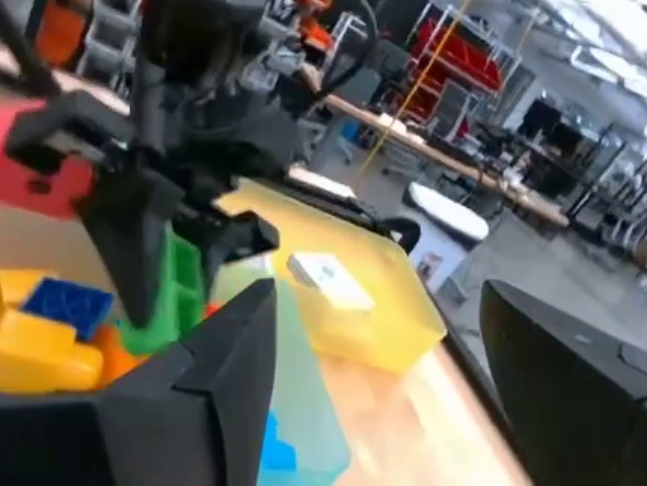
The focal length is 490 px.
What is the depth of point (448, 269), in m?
2.355
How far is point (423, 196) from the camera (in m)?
2.279
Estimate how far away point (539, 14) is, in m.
4.859
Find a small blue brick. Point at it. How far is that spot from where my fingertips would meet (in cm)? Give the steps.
Where the fingertips would meet: at (385, 303), depth: about 10.9 cm
Small blue brick: at (65, 302), depth: about 29.6 cm
Forward = object depth - fingertip depth = 29.6 - 10.9 = 18.7 cm
Right of the fingertips: about -17.6 cm
Down from the fingertips: about 3.2 cm
Distance = sqrt(forward^2 + right^2 + down^2) = sqrt(18.7^2 + (-17.6)^2 + 3.2^2) = 25.9 cm
